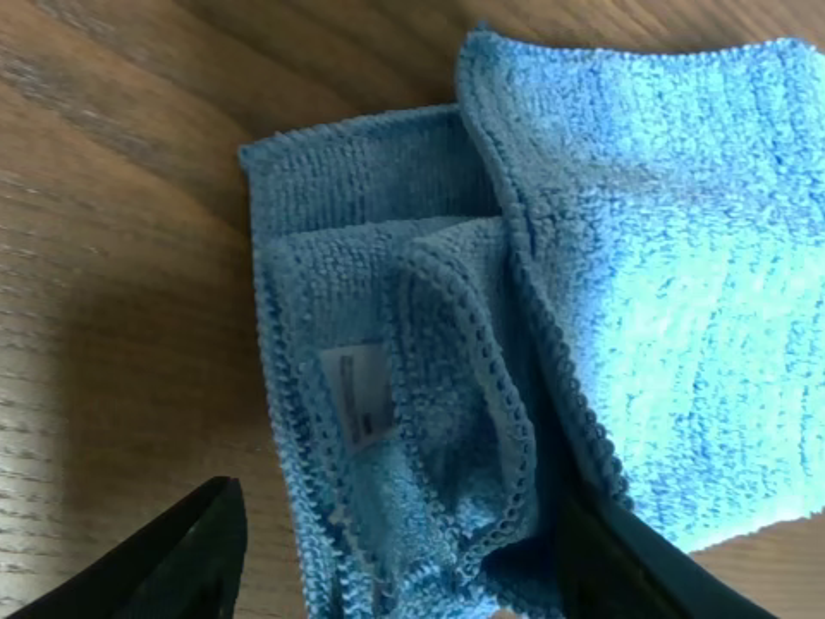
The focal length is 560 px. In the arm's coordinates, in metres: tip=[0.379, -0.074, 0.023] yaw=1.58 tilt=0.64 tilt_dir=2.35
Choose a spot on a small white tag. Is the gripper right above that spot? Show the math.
Small white tag: pixel (353, 399)
Spot straight below the gripper: (381, 501)
Gap right in the picture ≈ -0.004 m
Gap up in the picture ≈ 0.018 m
Picture right, in the arm's axes = (cos(yaw), sin(yaw)) = (cos(1.58), sin(1.58)) = (-0.009, 1.000)
Picture up, in the arm's axes = (-sin(yaw), cos(yaw)) = (-1.000, -0.009)
Move = gap right * picture right + gap up * picture up = -0.004 * (-0.009, 1.000) + 0.018 * (-1.000, -0.009) = (-0.018, -0.004) m
Target = tip + move = (0.379, -0.074) + (-0.018, -0.004) = (0.361, -0.078) m
Distance to move = sqrt((-0.018)^2 + (-0.004)^2) = 0.018 m
Lined up (within 0.02 m)? 0.018 < 0.02, so yes
